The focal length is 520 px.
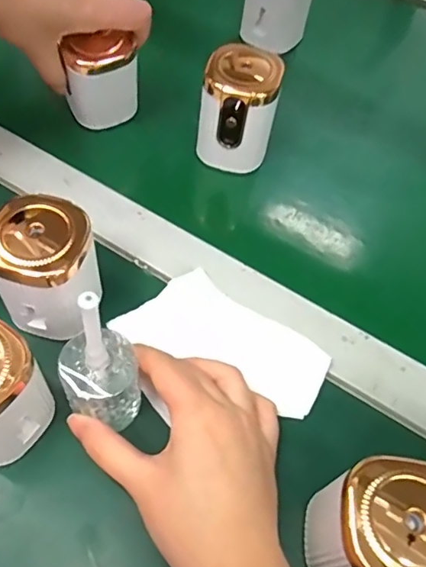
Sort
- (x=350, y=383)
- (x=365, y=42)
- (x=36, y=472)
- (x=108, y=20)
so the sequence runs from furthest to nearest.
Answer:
(x=365, y=42), (x=108, y=20), (x=350, y=383), (x=36, y=472)

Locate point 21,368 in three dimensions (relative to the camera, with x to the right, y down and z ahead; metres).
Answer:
(-0.089, 0.040, 0.234)

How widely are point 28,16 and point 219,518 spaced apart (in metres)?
0.31

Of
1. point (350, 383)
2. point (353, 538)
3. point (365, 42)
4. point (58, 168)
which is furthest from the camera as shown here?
point (365, 42)

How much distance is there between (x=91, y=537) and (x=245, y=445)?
0.327ft

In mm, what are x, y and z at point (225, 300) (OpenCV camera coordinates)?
(8, 11, 339)

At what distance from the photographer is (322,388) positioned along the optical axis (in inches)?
12.31

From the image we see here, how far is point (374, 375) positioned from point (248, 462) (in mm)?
121

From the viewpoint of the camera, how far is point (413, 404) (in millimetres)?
316

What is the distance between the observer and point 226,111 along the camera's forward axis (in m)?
0.37

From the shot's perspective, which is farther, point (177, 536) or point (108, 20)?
point (108, 20)

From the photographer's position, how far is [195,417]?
244mm

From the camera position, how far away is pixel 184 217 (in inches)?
19.11

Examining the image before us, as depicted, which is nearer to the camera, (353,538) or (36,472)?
(353,538)

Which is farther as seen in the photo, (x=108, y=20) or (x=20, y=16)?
(x=108, y=20)

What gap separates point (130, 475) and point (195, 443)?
37 mm

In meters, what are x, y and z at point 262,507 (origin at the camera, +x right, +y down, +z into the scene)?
(0.022, 0.102, 0.229)

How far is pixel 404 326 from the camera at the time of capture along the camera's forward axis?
108.8cm

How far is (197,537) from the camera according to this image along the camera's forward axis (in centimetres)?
22.0

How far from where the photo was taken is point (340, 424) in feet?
0.99

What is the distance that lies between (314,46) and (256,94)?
17.23 inches

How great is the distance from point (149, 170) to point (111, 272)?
0.486 ft

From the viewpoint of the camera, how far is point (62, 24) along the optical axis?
34.5cm
